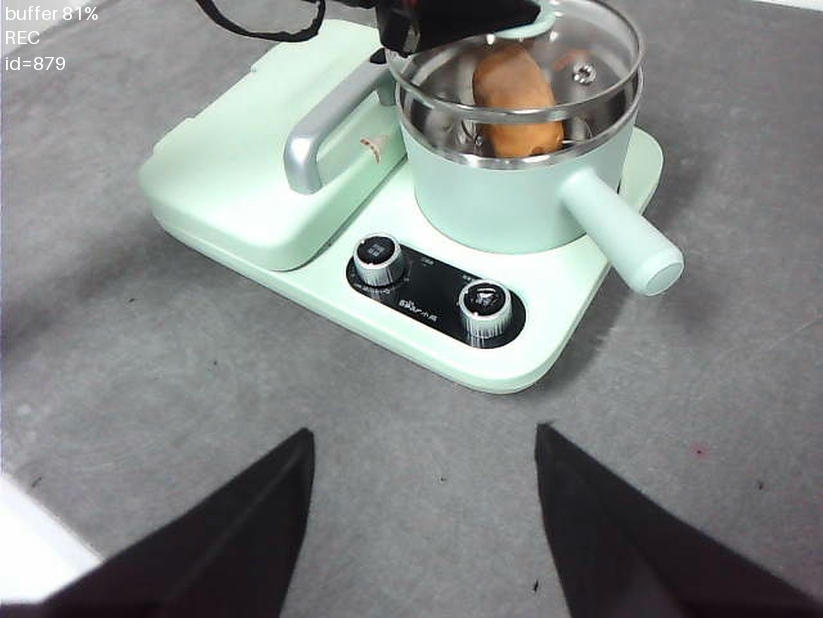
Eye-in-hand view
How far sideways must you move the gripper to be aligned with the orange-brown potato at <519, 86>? right: 6.1 cm
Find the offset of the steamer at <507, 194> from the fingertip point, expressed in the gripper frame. right: 5.2 cm / up: 0.8 cm / forward: 24.9 cm
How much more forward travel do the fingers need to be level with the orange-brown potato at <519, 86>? 28.8 cm
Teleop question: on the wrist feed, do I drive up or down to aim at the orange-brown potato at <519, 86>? up
